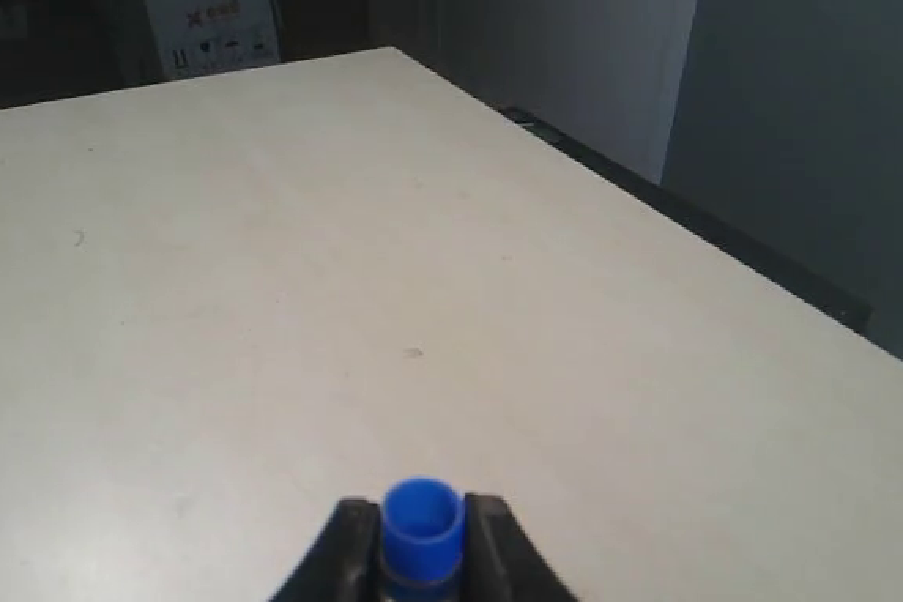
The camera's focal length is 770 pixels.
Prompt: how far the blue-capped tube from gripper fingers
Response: 1.4 cm

